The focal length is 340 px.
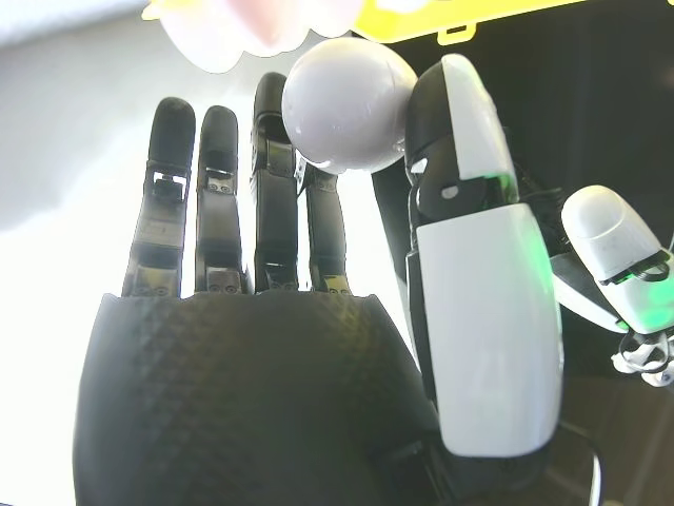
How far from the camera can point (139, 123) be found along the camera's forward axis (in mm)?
335

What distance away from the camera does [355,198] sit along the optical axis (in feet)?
1.612

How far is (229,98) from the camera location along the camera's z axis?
1.238 ft

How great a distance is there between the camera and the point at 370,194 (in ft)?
1.652

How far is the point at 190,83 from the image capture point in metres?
0.355
